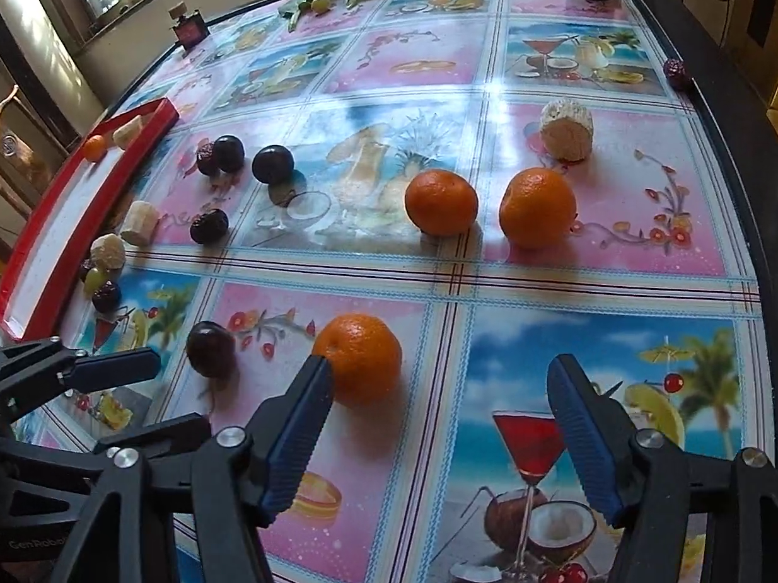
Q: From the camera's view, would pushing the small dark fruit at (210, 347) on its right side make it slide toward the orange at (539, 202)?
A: no
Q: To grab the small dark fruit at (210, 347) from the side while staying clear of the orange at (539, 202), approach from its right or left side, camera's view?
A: left
